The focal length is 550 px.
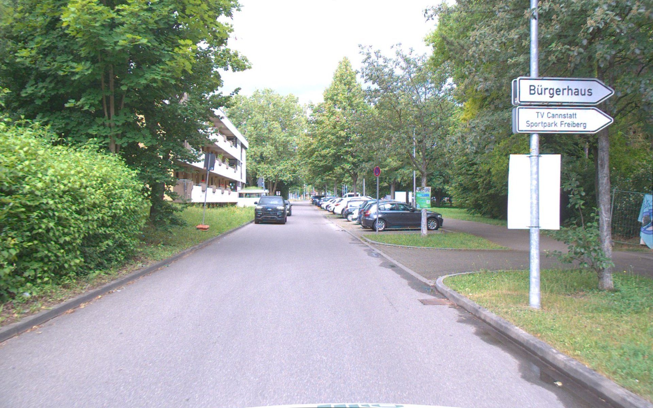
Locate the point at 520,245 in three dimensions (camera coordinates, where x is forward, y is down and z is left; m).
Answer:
(19.58, 1.54, -6.74)

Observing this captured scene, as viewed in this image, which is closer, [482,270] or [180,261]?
[482,270]

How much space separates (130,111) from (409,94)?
11.1 m

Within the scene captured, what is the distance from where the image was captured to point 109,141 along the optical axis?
13425 mm

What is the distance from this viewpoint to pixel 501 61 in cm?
963

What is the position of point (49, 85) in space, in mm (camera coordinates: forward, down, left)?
(12918, -2585, 6647)

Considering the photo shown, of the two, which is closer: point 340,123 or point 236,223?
point 236,223

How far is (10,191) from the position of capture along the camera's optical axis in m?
7.24

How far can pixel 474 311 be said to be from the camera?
798 centimetres

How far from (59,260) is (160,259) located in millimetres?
4605

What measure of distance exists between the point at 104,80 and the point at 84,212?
208 inches

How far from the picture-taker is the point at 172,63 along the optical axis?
12267 mm

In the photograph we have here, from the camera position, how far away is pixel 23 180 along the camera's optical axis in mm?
7630

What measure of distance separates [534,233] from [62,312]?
2122cm

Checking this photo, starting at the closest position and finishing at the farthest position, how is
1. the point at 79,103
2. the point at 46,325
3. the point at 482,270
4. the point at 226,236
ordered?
1. the point at 46,325
2. the point at 482,270
3. the point at 79,103
4. the point at 226,236

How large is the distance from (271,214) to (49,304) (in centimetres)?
2750

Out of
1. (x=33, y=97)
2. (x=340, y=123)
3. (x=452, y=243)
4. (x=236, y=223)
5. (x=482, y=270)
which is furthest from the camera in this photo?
(x=340, y=123)

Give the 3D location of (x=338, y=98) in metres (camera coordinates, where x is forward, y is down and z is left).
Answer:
(46.25, -8.18, -0.60)

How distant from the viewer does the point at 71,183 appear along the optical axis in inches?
336

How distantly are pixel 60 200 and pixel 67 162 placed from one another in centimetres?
132

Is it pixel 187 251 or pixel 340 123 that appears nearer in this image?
pixel 187 251

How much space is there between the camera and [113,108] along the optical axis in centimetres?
1367

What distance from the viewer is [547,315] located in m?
7.07
